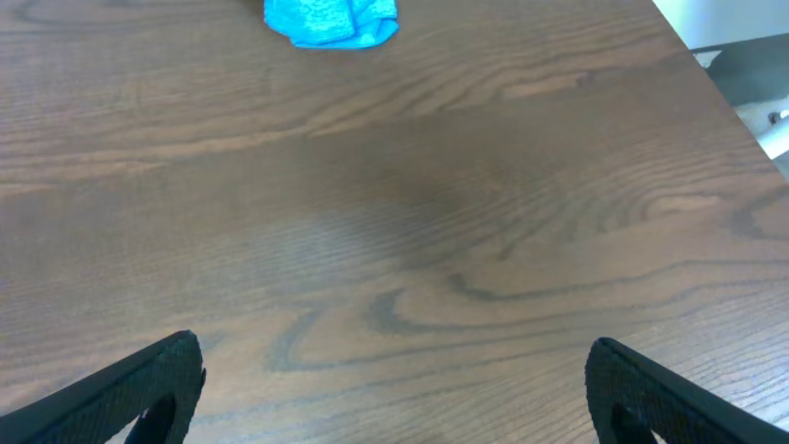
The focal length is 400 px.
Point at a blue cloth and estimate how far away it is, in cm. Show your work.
Position in the image: (324, 24)
Opposite edges: (269, 24), (397, 24)
Size in the image = 397 − 269 = 128 px
Actual size ≈ 15.1 cm
Distance = focal length × actual size ÷ size in the image = 400 × 15.1 ÷ 128 = 47.2 cm
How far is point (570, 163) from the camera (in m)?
0.431
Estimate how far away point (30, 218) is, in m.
0.366
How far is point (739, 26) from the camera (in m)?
1.158
